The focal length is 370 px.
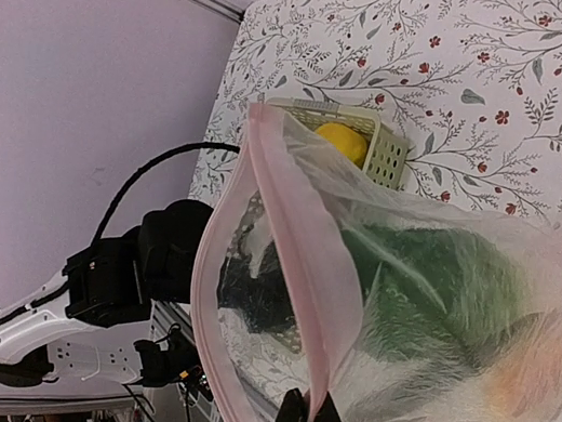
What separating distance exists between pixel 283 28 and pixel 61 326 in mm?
611

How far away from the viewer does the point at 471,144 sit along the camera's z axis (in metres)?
0.363

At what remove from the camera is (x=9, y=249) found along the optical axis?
2.024 ft

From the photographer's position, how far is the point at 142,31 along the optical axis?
700mm

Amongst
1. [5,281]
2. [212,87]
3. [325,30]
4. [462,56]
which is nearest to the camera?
[462,56]

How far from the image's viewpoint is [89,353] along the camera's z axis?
50.1cm

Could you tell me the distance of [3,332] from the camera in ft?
1.081

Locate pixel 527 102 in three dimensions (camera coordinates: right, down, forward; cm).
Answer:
(25.9, -11.6, 31.7)

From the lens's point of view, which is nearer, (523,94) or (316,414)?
(316,414)

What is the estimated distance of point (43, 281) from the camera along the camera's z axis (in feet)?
2.219

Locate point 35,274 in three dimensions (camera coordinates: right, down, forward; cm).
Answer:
(-52.8, 13.2, 66.2)

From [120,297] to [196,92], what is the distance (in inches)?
24.35

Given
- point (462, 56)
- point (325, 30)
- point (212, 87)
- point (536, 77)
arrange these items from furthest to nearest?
point (212, 87), point (325, 30), point (462, 56), point (536, 77)

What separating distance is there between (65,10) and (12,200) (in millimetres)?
393

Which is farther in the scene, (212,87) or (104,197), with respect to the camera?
(212,87)

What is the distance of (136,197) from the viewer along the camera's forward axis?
782 millimetres

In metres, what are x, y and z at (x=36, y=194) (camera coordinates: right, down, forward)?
(-0.498, -0.035, 0.638)

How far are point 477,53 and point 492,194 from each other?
171mm

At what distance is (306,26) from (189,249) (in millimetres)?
476

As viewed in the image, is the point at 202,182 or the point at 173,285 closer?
the point at 173,285

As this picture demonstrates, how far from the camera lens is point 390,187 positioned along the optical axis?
421 mm

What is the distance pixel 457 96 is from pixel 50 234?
77.2 cm

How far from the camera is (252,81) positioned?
693 mm
